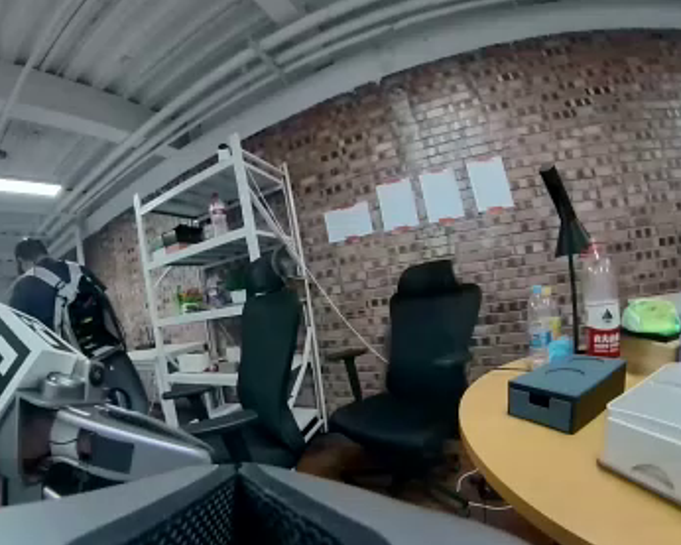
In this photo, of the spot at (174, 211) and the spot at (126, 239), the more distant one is the spot at (126, 239).
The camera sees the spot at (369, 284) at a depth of six feet.
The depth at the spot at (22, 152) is six feet.
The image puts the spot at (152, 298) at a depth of six feet.
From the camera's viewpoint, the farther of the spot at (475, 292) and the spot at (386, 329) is the spot at (386, 329).
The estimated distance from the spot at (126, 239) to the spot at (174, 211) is four feet.
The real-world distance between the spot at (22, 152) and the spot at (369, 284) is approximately eleven feet.
